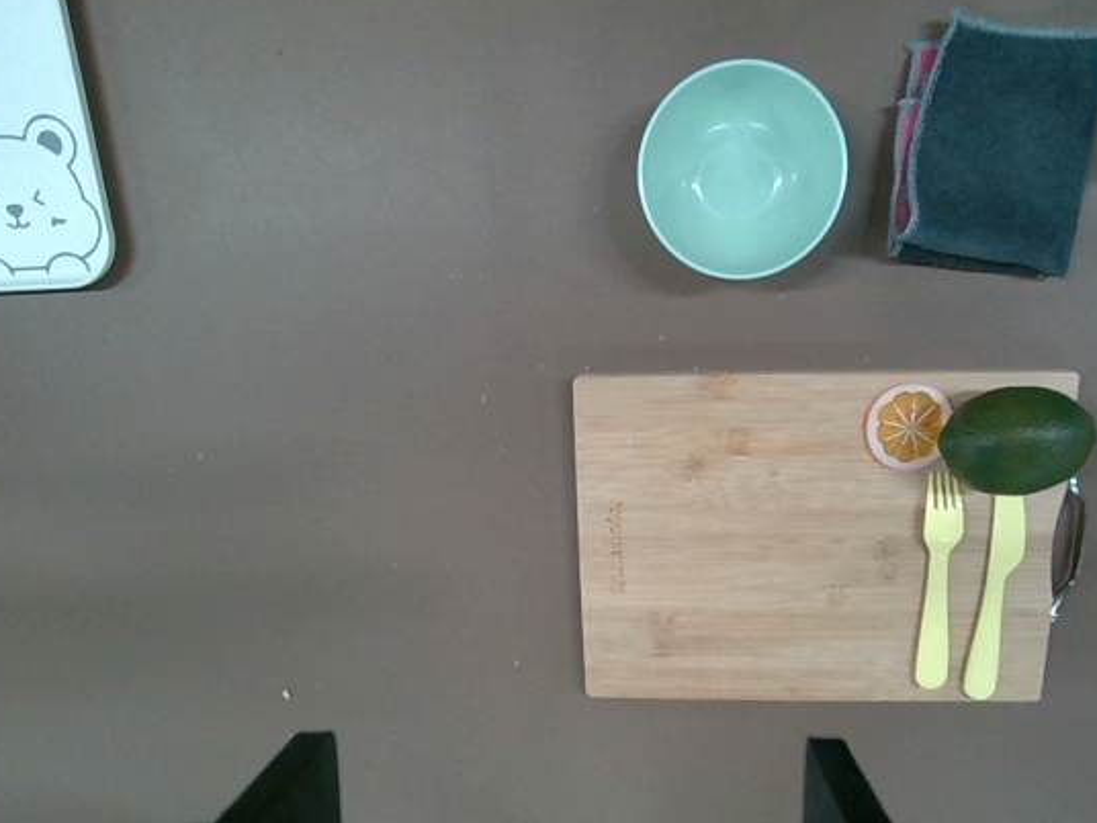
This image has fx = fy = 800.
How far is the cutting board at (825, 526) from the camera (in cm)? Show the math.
Physical size ≈ 24.0 cm
Edge pixels: (825, 373), (825, 701)
Size in pixels = 701 − 373 = 328 px
Distance = focal length × physical size ÷ size in pixels = 800 × 24.0 ÷ 328 = 58.5 cm
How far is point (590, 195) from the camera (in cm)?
51.6
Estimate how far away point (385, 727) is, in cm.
62.2
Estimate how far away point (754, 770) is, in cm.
61.0
